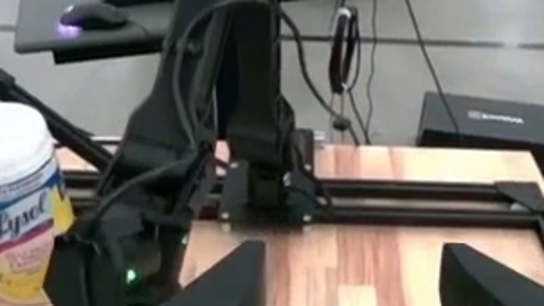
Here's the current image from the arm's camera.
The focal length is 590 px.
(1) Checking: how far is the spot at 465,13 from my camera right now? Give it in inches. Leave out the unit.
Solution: 135.0
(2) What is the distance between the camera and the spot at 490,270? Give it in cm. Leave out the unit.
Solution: 8.8
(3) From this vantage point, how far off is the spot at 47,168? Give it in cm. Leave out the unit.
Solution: 60.7
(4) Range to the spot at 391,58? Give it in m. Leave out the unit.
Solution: 2.993
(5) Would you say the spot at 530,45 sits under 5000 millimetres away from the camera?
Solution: Yes.
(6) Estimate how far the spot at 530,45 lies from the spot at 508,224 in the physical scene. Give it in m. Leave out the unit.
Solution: 2.666
